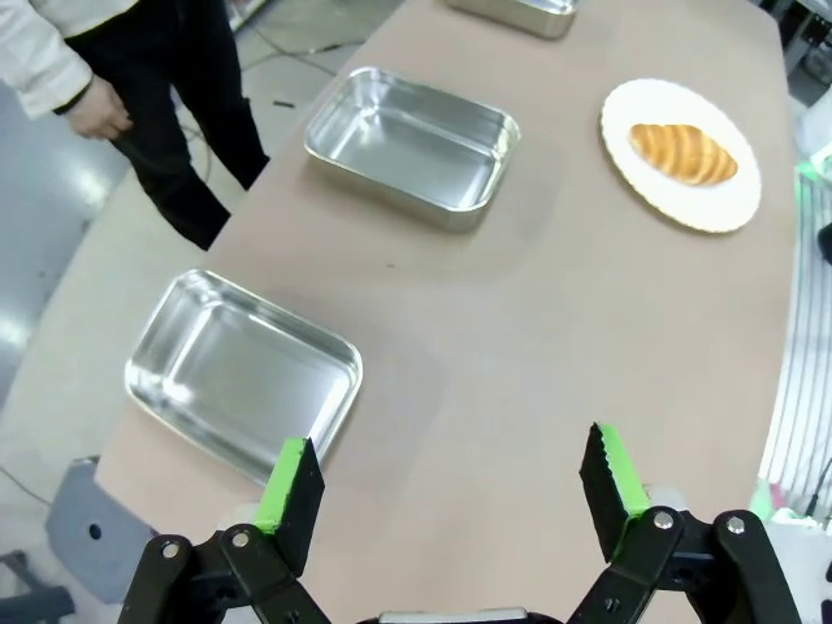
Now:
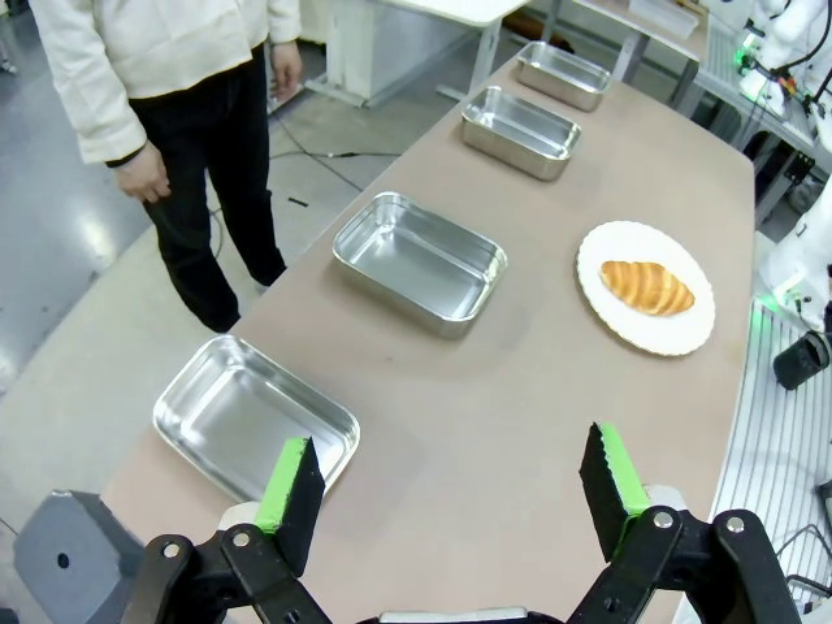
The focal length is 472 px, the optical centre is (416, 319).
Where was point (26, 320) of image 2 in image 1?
[26, 287]
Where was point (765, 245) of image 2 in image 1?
[795, 108]
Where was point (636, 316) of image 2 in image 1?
[675, 187]
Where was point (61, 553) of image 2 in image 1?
[92, 523]
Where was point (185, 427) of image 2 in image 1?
[167, 383]
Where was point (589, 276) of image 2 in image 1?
[617, 142]
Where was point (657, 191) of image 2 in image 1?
[678, 47]
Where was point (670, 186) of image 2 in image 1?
[691, 41]
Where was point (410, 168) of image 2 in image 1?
[390, 41]
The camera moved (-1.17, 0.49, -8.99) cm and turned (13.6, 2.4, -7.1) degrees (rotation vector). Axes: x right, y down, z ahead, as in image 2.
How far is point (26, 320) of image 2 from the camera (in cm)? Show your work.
In image 1: (26, 287)
Lens distortion: too large to triangulate
Depth ≈ 141.5 cm
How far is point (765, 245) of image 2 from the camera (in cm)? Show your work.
In image 1: (795, 108)
Lens distortion: too large to triangulate
Depth ≈ 91.0 cm
